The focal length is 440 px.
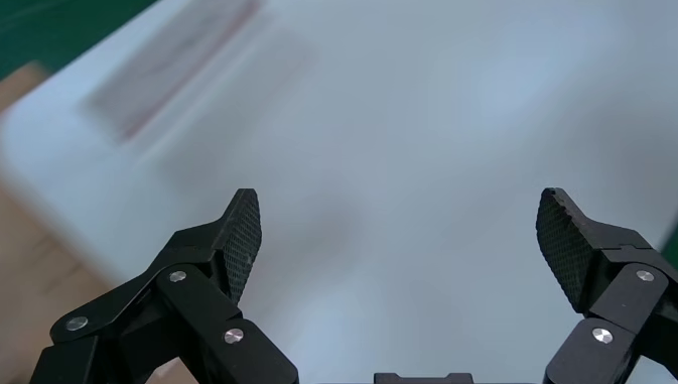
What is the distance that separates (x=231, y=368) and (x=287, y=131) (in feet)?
0.94

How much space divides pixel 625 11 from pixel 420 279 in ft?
1.22

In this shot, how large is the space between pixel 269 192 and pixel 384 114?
0.384 ft

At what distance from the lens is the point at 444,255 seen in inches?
14.30

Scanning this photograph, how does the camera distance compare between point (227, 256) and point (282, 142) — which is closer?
point (227, 256)

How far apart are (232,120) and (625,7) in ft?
1.41

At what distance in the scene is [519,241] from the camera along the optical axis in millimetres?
381

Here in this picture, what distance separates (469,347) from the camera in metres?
0.36

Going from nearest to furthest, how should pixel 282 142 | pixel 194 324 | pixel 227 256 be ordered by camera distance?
1. pixel 194 324
2. pixel 227 256
3. pixel 282 142

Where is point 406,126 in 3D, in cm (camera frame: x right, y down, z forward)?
(5.8, -5.6, 37.3)

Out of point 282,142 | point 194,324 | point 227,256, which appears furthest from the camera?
point 282,142

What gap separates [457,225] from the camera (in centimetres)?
37.0

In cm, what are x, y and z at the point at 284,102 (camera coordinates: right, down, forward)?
(-4.4, -7.3, 35.6)

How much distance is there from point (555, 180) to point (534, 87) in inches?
3.61

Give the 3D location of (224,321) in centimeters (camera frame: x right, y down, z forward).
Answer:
(-2.4, 2.7, 9.3)

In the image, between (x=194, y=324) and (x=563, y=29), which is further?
(x=563, y=29)

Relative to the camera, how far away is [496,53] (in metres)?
0.40

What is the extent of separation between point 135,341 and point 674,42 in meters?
0.58

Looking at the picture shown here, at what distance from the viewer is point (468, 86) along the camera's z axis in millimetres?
390

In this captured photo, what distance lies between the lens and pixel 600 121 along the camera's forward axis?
0.42 meters

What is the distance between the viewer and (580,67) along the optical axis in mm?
421

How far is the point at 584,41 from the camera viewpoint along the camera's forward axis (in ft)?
1.40
